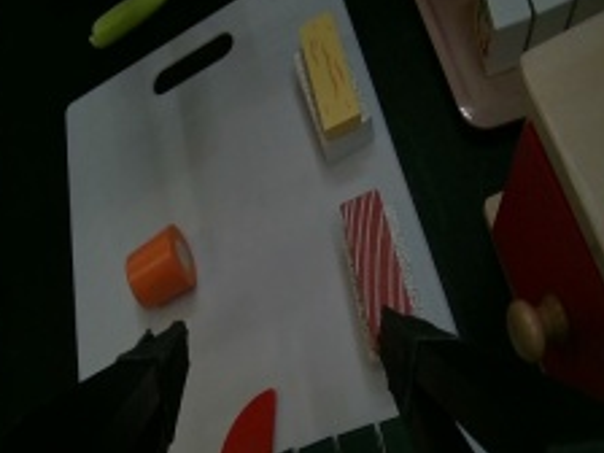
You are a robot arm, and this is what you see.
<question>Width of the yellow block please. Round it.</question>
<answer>1 inch.</answer>
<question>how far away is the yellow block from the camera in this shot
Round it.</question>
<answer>11 inches.</answer>
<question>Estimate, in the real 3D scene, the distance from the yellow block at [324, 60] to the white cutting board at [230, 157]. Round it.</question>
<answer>4 inches.</answer>
